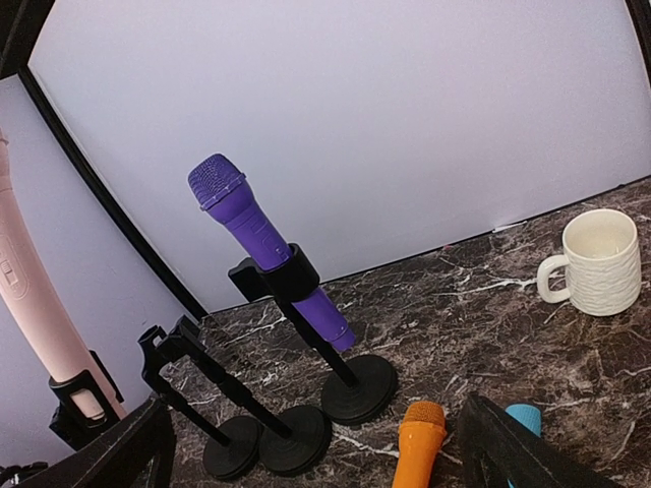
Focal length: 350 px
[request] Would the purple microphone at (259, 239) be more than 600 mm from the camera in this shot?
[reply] no
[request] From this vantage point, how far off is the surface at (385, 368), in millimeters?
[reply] The depth is 430 mm.
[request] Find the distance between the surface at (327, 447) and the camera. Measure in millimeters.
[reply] Roughly 383 mm from the viewpoint.
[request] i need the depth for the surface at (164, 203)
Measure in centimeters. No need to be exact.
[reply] Roughly 80 cm.
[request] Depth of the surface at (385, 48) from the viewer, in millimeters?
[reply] 469 mm or so.
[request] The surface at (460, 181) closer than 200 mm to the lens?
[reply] no
